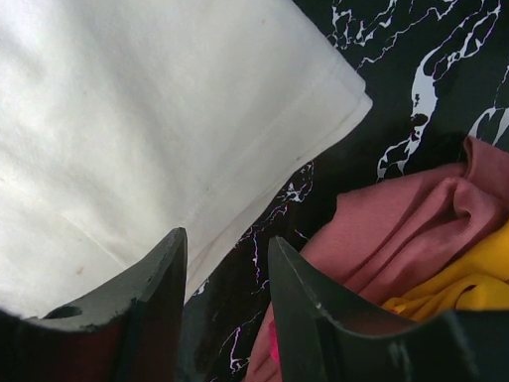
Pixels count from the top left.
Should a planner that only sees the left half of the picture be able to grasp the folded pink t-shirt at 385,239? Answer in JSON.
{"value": "no"}
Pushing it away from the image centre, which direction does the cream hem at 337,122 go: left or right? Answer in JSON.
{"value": "right"}
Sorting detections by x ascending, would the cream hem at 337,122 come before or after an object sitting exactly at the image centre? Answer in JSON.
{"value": "after"}
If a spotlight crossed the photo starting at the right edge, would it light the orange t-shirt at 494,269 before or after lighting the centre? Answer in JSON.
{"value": "before"}
